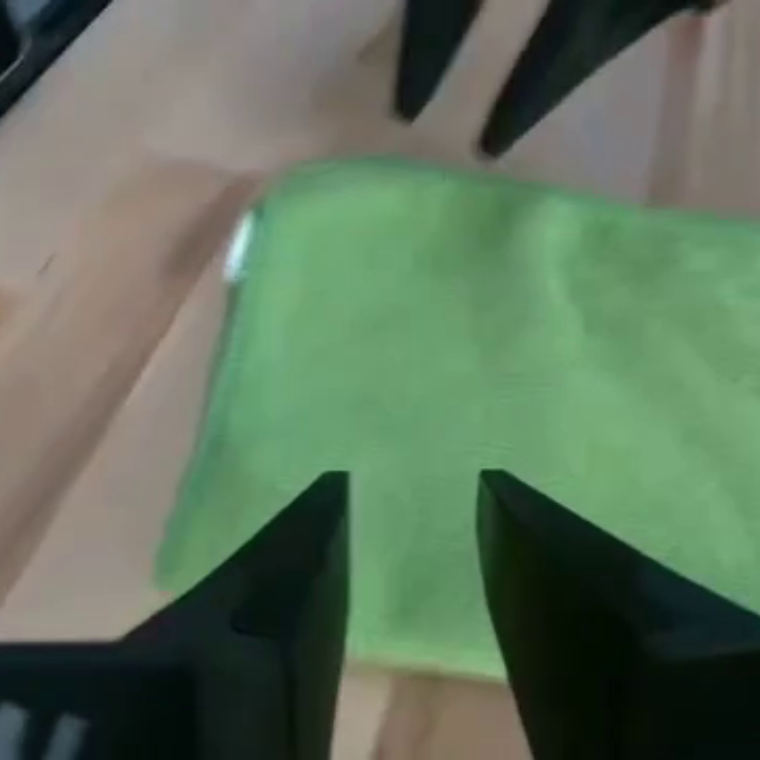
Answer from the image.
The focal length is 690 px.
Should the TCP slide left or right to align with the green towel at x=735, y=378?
Right
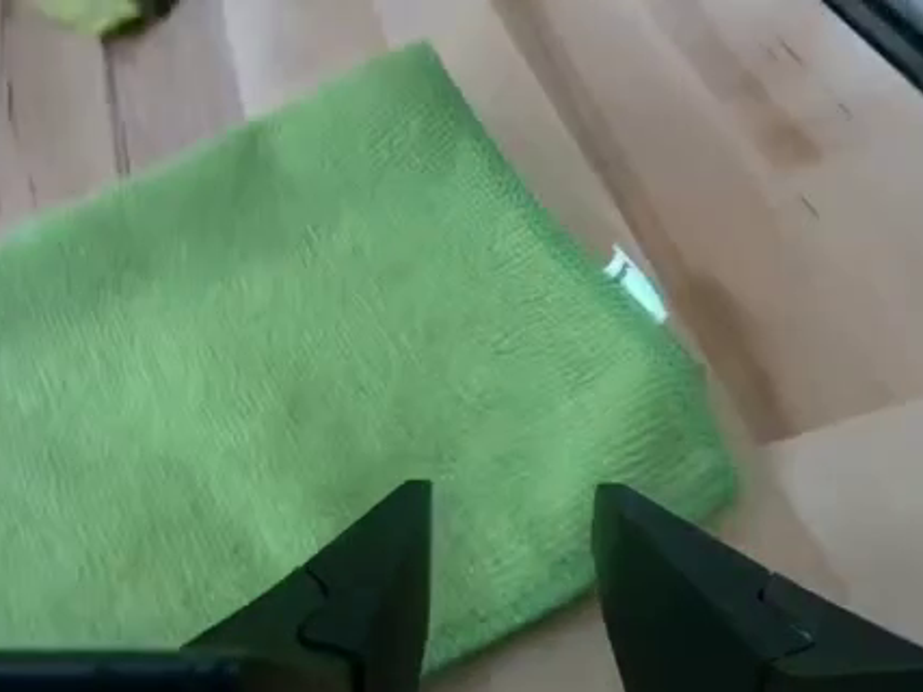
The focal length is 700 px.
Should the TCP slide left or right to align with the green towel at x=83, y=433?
Left
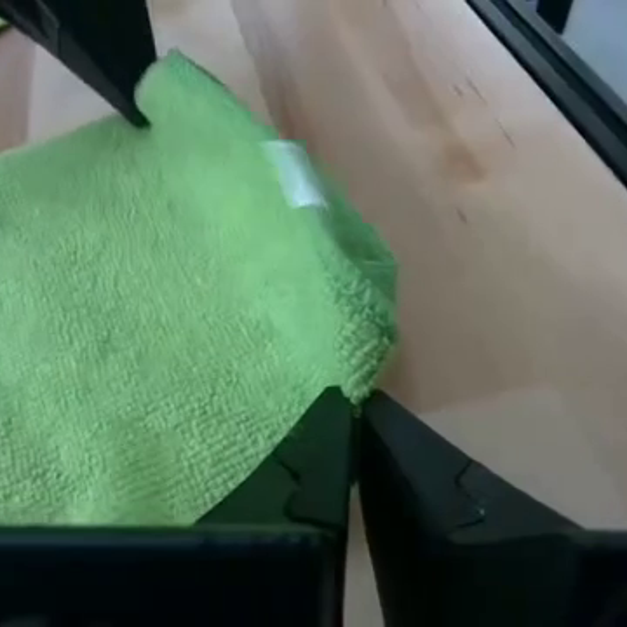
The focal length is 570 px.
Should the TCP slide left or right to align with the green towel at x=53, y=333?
Left
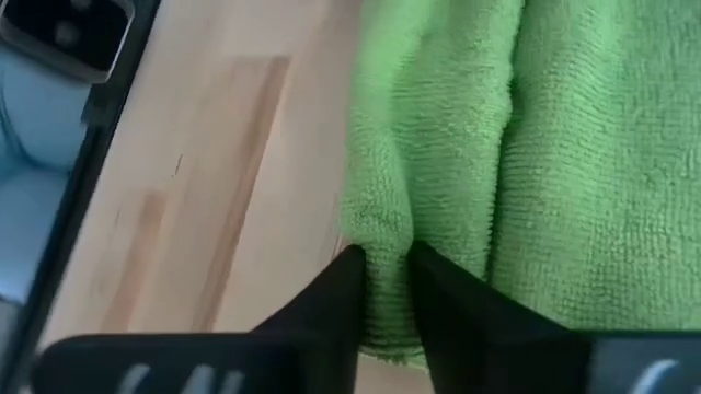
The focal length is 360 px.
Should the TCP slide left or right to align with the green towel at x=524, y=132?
Right
